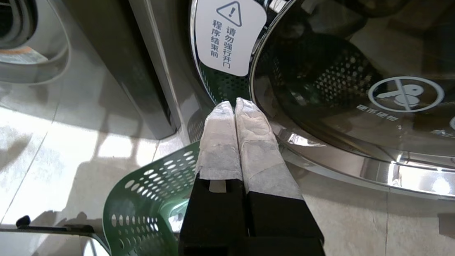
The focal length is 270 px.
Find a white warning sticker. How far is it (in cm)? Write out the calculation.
Position in the image: (229, 14)
Edges: (195, 15), (257, 36)
Size in pixels = √((257 - 195)² + (36 - 15)²) = 65 px
Physical size ≈ 5.5 cm
Depth = focal length × physical size / size in pixels = 270 × 5.5 / 65 = 22.8 cm
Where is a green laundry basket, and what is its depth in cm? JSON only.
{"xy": [145, 206], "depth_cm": 60.4}
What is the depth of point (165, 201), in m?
0.707
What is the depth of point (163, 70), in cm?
37.0
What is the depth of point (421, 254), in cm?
70.9
